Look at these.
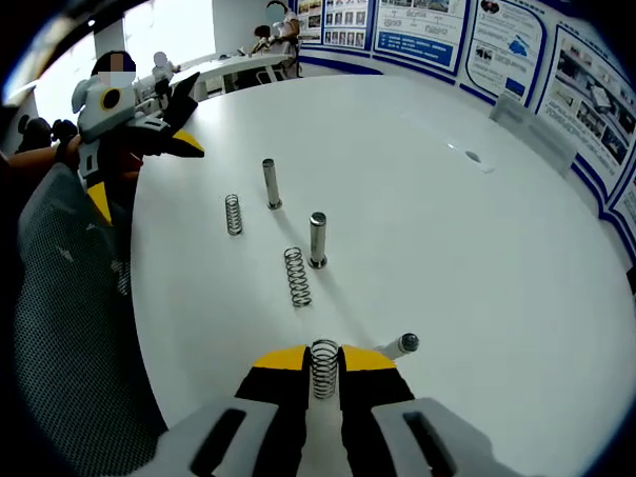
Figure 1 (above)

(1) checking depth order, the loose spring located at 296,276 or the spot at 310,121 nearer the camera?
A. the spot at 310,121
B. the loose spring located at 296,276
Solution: B
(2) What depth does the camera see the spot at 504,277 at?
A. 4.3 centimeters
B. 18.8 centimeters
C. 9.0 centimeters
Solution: B
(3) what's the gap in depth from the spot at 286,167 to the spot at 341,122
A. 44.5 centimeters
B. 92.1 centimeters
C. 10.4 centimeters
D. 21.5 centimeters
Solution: C
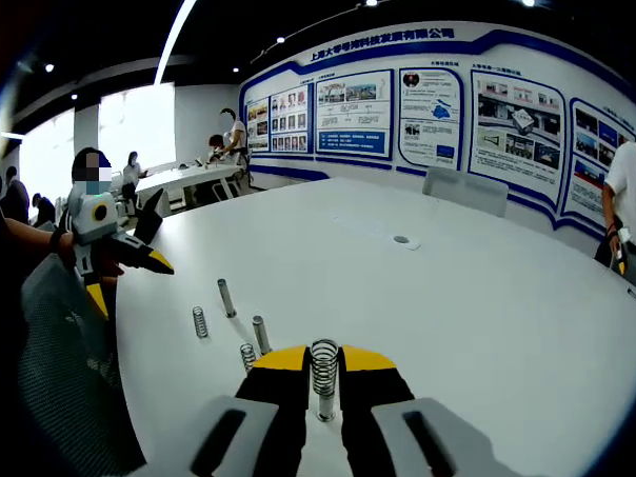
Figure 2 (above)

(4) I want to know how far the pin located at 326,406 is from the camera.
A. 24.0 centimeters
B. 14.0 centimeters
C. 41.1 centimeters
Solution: B
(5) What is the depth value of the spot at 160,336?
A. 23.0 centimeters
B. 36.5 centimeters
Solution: A
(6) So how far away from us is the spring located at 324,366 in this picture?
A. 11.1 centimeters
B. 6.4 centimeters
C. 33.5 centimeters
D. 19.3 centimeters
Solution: A
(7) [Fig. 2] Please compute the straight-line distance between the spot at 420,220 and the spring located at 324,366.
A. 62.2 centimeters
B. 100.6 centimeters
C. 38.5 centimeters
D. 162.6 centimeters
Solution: A
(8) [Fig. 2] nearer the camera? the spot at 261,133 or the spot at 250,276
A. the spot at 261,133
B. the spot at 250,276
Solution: B
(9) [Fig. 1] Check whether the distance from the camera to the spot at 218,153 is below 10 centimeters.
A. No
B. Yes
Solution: A
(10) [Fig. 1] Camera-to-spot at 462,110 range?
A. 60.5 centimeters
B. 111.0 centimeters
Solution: A
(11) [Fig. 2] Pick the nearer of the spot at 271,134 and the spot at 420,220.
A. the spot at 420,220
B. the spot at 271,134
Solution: A
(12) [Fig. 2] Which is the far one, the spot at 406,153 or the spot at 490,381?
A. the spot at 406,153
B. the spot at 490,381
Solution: A
